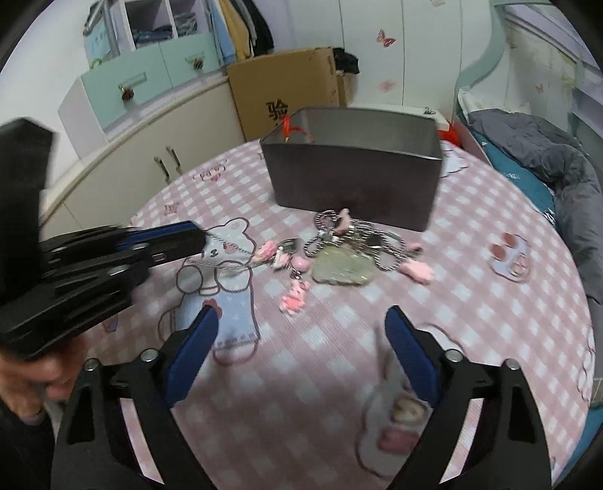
Estimate the camera-relative 3D coordinates of the pale green pendant. Units: cm. Axes: x right, y down, z forward.
Answer: 2.5, 1.3, 16.2
How is the pink charm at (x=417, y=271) positioned relative to the camera? Give its x, y, z in cm, where the axes are x right, y down, z forward.
Answer: 8.1, 1.8, 14.7
